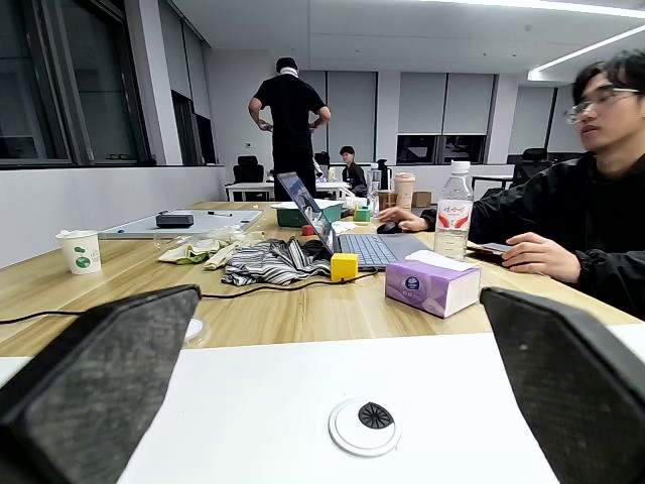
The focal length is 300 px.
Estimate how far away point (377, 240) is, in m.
0.784
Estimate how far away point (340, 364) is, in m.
0.312
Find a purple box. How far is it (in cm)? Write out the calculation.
Location: (435, 289)
Opposite edges: (428, 312), (434, 266)
Apparent size = √((434 − 428)² + (312 − 266)²) = 46 px
Real size ≈ 6.7 cm
Distance = focal length × real size ÷ apparent size = 300 × 6.7 ÷ 46 = 43.7 cm
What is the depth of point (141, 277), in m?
0.559
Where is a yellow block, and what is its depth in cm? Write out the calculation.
Location: (344, 262)
Opposite edges: (331, 267), (358, 267)
Apparent size = 358 − 331 = 27 px
Real size ≈ 4.9 cm
Distance = focal length × real size ÷ apparent size = 300 × 4.9 ÷ 27 = 54.4 cm
